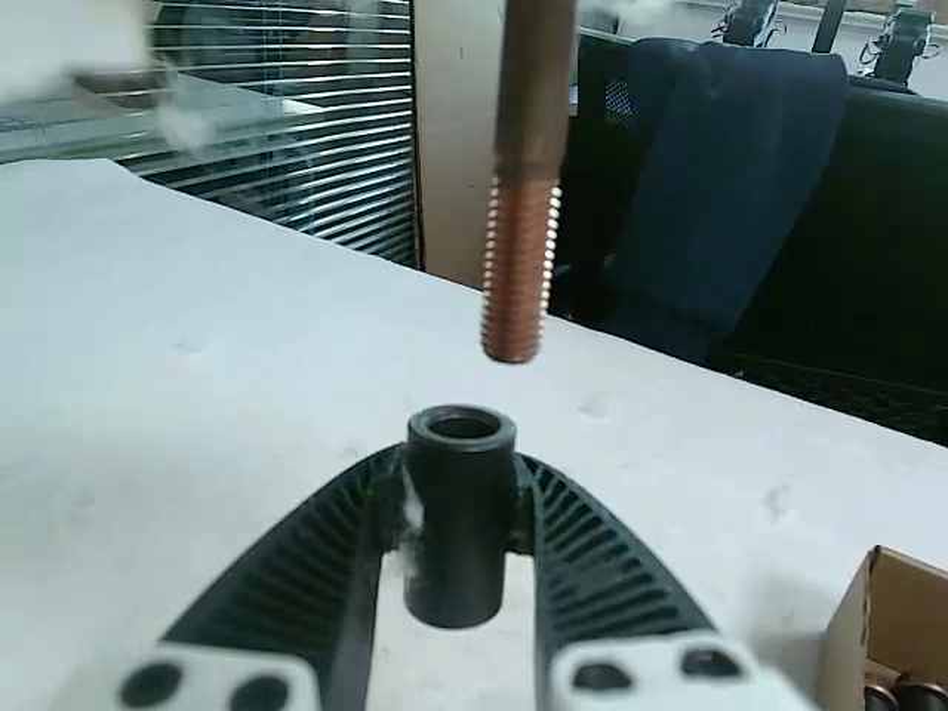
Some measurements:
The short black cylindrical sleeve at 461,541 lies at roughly 4.8 inches from the camera.
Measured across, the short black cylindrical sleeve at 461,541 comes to 0.8 inches.
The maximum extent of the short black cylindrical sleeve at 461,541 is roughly 1.7 inches.
